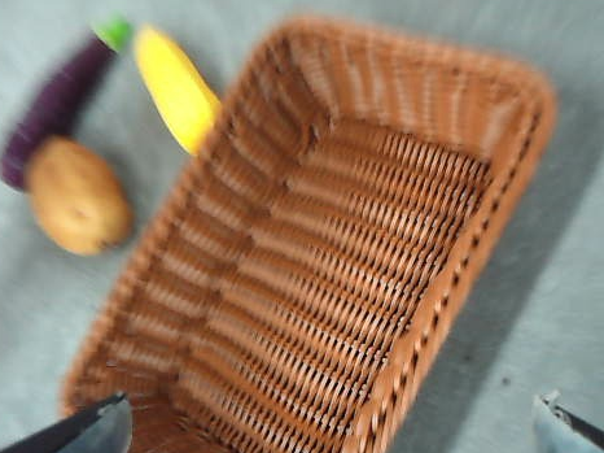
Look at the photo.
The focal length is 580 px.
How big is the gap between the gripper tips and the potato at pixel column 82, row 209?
337 millimeters.
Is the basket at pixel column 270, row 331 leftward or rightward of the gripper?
Left.
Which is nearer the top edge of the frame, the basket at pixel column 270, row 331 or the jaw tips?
The basket at pixel column 270, row 331.
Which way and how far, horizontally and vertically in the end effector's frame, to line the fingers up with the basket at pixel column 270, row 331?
45 millimeters to the left and 78 millimeters down.
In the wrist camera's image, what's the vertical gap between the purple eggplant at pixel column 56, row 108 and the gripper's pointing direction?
44 millimeters up.
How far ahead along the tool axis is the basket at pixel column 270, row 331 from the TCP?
214 millimeters.
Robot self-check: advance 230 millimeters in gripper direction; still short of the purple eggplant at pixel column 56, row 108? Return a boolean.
True
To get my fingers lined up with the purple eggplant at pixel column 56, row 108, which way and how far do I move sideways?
228 millimeters to the left.
